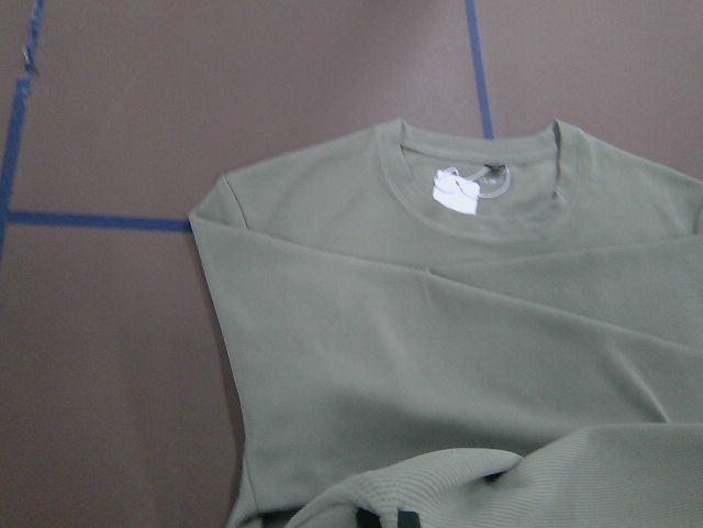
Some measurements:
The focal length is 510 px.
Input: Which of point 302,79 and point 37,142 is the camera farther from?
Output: point 302,79
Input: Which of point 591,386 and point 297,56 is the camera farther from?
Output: point 297,56
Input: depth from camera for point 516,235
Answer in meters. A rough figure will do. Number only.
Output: 0.44
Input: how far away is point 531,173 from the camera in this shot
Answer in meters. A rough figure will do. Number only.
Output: 0.47
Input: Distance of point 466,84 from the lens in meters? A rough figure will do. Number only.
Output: 0.50
